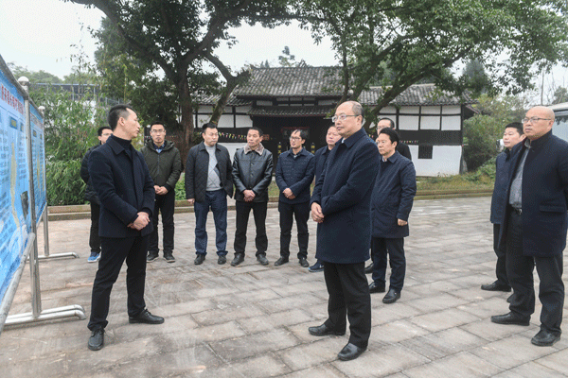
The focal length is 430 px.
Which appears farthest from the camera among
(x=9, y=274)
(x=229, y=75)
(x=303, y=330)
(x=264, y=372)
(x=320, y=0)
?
(x=229, y=75)

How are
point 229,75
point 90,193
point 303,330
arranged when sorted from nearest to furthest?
point 303,330 → point 90,193 → point 229,75

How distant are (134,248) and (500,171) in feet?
12.4

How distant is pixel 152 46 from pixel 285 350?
468 inches

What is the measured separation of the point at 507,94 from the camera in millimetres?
14688

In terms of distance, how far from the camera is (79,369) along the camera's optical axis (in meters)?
2.81

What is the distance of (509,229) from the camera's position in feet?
12.2

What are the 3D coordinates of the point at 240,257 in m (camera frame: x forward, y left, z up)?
(5.64, 0.56, -0.89)

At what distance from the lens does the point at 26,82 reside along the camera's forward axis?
11.8 feet

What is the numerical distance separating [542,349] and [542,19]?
12990 millimetres

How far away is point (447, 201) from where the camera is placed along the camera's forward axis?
51.2 ft

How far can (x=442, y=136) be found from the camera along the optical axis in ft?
80.9

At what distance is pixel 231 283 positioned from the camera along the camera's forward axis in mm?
4773

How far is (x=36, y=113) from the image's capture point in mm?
4379

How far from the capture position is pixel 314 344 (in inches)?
126

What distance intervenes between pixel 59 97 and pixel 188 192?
23.0 ft

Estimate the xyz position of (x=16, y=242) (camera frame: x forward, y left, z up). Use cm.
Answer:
(244, 150, -30)

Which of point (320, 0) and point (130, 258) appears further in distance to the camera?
point (320, 0)

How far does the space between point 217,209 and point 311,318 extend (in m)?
2.40

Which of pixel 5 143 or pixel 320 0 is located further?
pixel 320 0

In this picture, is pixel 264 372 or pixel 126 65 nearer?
pixel 264 372

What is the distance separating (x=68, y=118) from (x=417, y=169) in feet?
64.2

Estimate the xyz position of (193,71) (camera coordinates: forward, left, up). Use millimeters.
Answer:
(14234, 2966, 3867)
